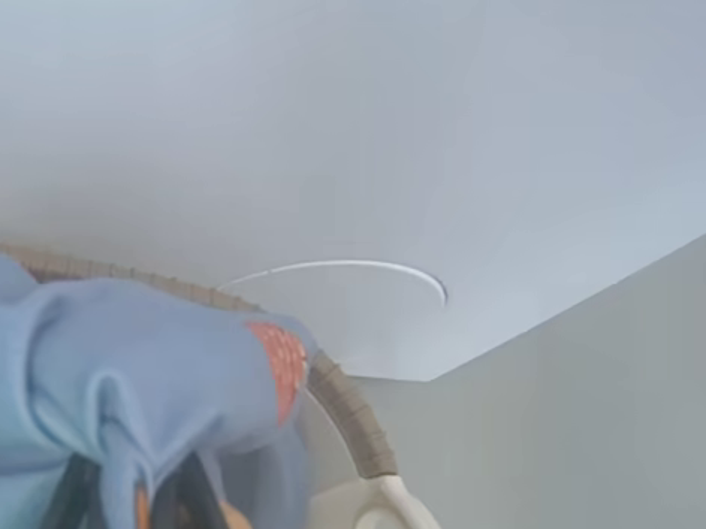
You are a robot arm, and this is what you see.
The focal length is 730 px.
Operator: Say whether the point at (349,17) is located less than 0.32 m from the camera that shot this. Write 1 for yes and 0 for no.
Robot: 1
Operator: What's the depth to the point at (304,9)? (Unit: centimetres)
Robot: 18.1
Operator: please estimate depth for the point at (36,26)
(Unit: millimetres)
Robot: 164
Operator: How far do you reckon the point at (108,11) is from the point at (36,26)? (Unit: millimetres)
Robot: 17
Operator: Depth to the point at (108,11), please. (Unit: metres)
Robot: 0.167
